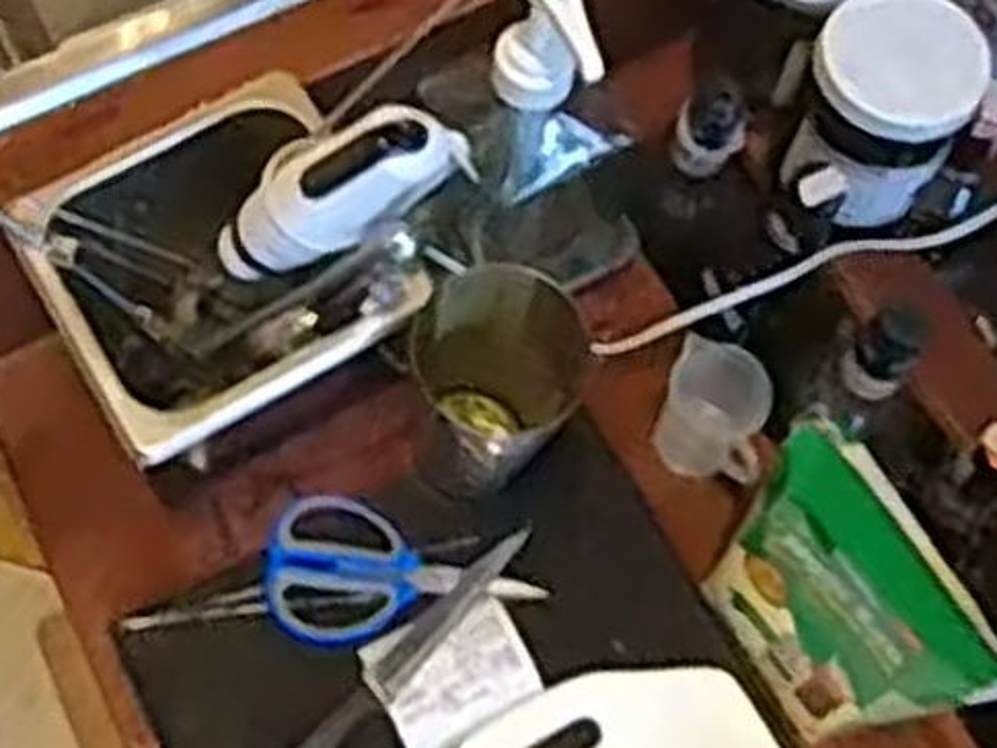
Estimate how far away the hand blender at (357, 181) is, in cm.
81.6
